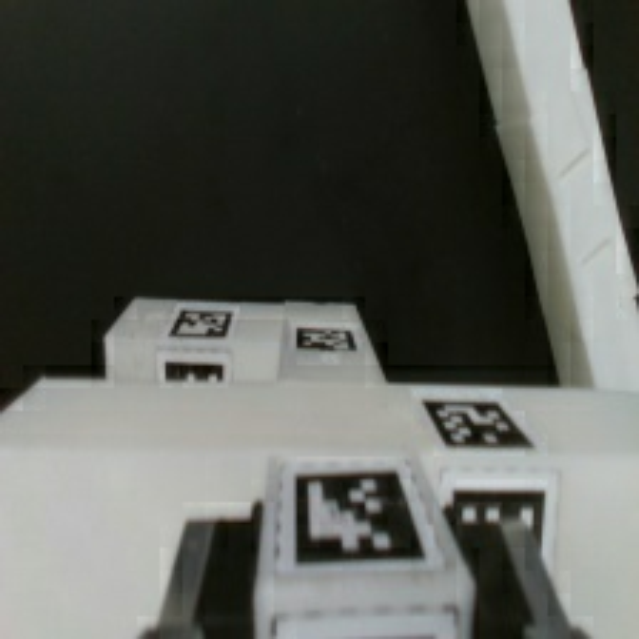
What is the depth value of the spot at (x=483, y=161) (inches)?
roughly 7.4 in
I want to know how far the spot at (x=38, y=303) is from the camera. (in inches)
roughly 7.3 in
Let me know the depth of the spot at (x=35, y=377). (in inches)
roughly 7.4 in
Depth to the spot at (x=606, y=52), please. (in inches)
roughly 7.3 in
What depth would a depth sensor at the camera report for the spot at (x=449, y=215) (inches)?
roughly 7.4 in
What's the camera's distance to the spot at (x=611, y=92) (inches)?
roughly 7.4 in
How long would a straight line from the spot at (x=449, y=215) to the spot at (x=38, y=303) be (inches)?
roughly 6.7 in
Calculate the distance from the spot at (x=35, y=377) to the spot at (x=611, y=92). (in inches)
roughly 9.8 in
